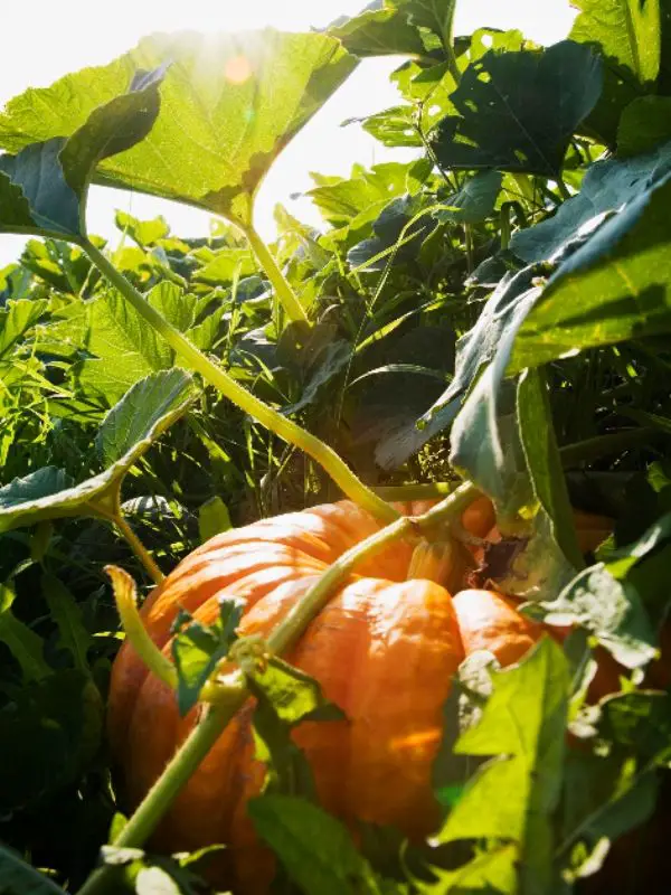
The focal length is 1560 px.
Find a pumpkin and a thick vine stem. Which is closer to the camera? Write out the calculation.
Pumpkin: at (340, 650), depth ≈ 95.9 cm
Thick vine stem: at (243, 395), depth ≈ 116.2 cm
Compare the depths: 95.9 < 116.2
Closer: pumpkin
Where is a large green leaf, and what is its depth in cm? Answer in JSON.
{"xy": [519, 110], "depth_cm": 120.5}
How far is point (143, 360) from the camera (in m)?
1.50
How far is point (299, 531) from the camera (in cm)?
114.0
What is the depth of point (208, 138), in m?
1.23
